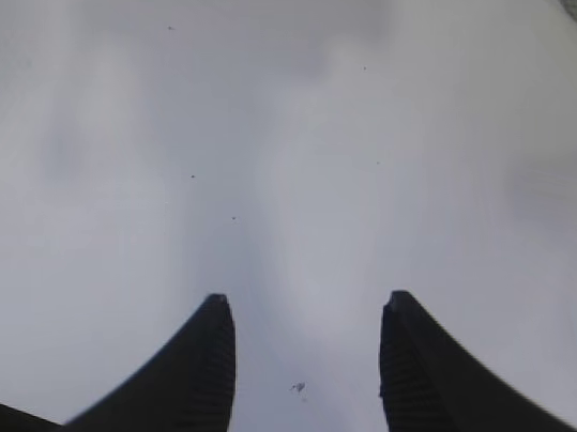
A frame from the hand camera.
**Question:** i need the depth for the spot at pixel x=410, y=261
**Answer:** Looks like 316 millimetres.

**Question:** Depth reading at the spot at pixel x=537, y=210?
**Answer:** Maybe 314 millimetres.

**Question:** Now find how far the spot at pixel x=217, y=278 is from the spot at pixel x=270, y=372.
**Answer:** Estimated: 66 millimetres.

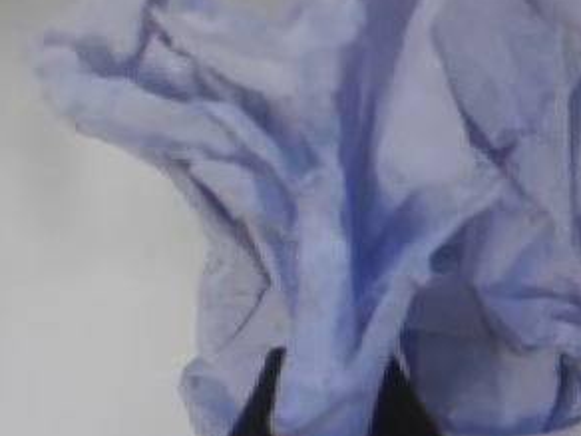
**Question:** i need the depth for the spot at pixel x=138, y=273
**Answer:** Looks like 319 millimetres.

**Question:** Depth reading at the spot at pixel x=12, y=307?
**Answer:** Maybe 326 millimetres.

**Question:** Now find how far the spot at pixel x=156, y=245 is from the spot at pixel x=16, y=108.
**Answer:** Estimated: 65 millimetres.

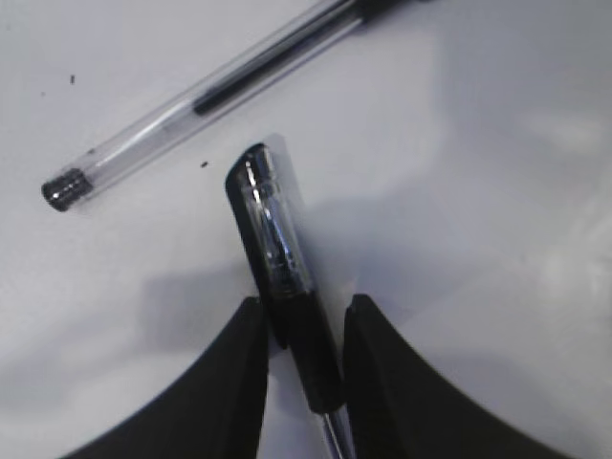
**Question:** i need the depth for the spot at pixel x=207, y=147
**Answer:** Looks like 117 millimetres.

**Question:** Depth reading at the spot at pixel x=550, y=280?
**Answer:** Maybe 126 millimetres.

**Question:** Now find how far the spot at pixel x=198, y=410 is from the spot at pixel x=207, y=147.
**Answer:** Estimated: 66 millimetres.

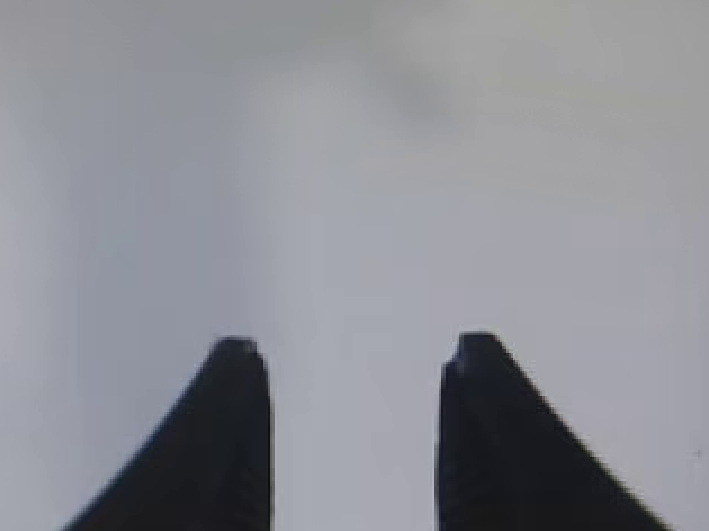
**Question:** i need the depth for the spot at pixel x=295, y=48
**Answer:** Looks like 417 millimetres.

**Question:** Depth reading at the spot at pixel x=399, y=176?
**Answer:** Maybe 416 millimetres.

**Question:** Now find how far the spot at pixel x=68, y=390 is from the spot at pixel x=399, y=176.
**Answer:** Estimated: 145 millimetres.

